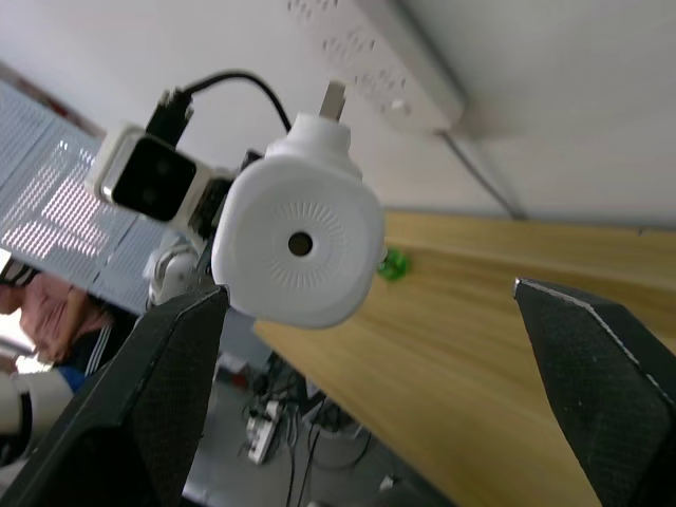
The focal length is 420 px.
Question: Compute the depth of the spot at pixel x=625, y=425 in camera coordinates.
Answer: 6.4 cm

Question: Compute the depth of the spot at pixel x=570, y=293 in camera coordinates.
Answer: 8.3 cm

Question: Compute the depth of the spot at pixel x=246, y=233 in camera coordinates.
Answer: 14.4 cm

